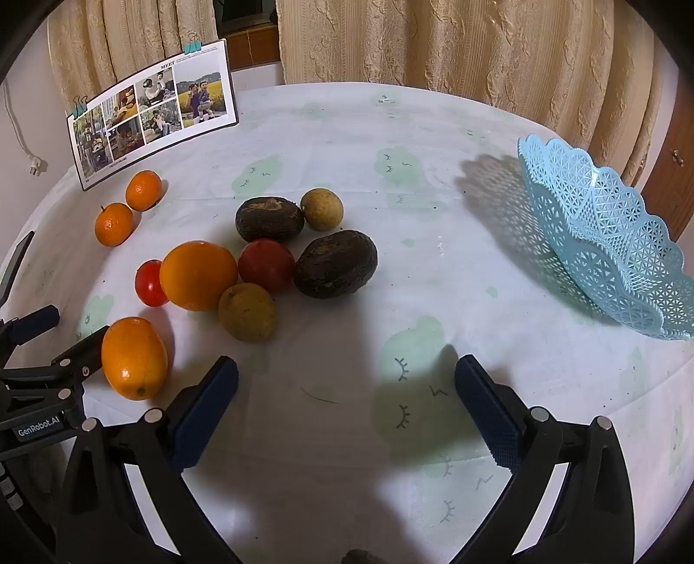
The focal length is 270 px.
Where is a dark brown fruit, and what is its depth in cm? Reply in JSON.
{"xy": [338, 263], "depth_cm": 11.5}
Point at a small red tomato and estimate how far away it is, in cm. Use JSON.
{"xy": [148, 288], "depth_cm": 12.0}
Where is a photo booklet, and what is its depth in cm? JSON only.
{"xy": [181, 98], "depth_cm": 25.6}
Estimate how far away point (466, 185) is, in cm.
19.9
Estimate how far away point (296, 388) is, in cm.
10.8
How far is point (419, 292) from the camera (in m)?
0.135
